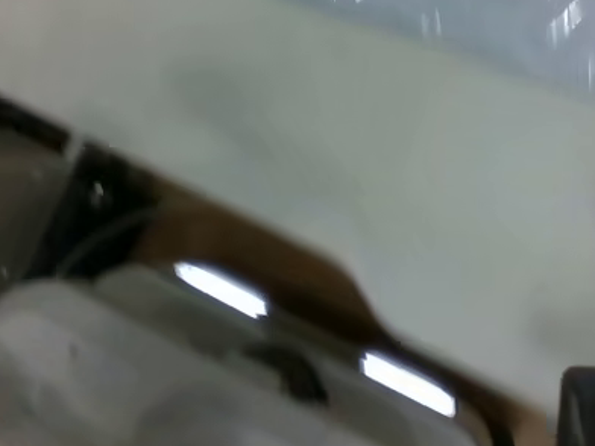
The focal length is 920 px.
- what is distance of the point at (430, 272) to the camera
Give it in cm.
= 50.9
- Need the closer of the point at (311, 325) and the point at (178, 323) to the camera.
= point at (178, 323)
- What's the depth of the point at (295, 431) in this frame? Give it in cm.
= 81.2
